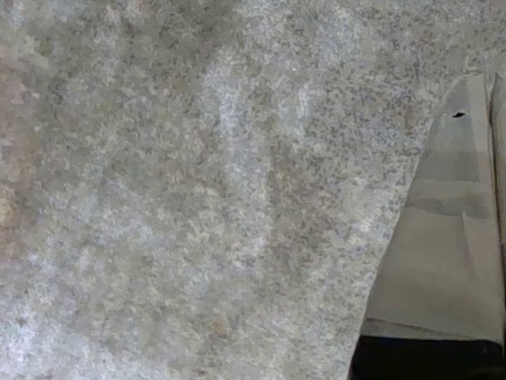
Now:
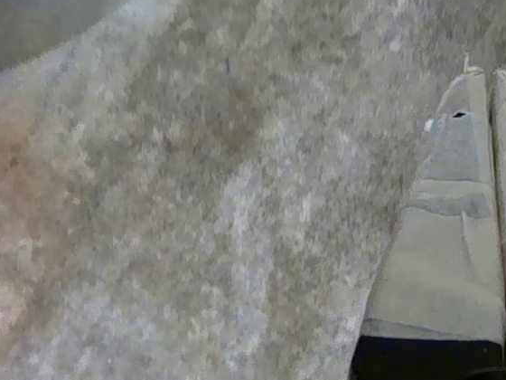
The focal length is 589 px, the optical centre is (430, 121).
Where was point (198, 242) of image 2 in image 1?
[183, 139]
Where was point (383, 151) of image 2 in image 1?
[393, 31]
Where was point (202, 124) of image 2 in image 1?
[165, 0]
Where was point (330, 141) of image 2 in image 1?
[326, 19]
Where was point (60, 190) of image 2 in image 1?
[14, 82]
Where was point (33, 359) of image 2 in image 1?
[32, 257]
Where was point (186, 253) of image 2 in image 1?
[171, 152]
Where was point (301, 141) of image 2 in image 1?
[290, 20]
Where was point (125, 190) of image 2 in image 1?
[88, 81]
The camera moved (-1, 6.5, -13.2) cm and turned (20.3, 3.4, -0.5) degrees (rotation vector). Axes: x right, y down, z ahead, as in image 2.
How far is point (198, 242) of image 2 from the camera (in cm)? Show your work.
In image 1: (183, 139)
Lens distortion: small
With the camera's turn undone = (183, 139) rotated by (-20.3, -3.4, 0.5) degrees = (118, 361)
Disparity in y = 361 − 242 = 119 px
Pixels from centre = 361 − 121 = 240 px
Depth = (focal length × move down − pixels from centre × move ahead) / disparity = (589 × 6.5 − 240 × (-13.2)) / 119 = (3828.5 − (-3168)) / 119 = 6996.5 / 119 = 58.8 cm
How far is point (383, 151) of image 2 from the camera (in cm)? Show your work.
In image 1: (393, 31)
Lens distortion: small
With the camera's turn undone = (393, 31) rotated by (-20.3, -3.4, 0.5) degrees = (357, 242)
Disparity in y = 242 − 151 = 91 px
Pixels from centre = 242 − 121 = 121 px
Depth = (focal length × move down − pixels from centre × move ahead) / disparity = (589 × 6.5 − 121 × (-13.2)) / 91 = (3828.5 − (-1597.2)) / 91 = 5425.7 / 91 = 59.6 cm
